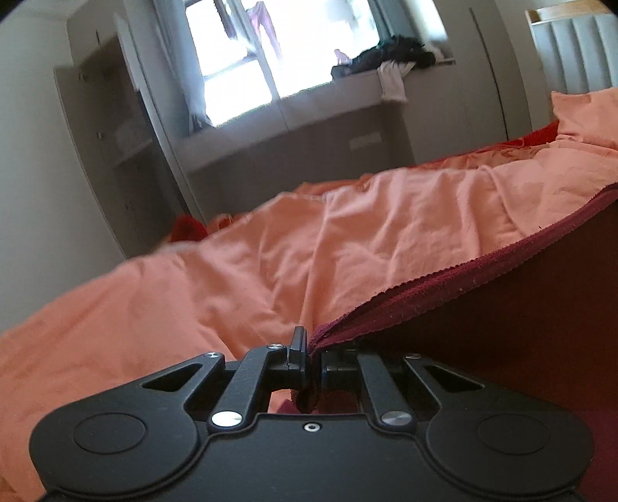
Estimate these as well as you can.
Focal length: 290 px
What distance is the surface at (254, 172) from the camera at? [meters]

It's about 2.172 m away.

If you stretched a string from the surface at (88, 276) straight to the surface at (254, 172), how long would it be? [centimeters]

That's roughly 145.3 cm.

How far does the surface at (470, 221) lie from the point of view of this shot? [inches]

I'd say 15.7 in.

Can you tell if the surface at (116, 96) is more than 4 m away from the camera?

No

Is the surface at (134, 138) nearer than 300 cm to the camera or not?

Yes

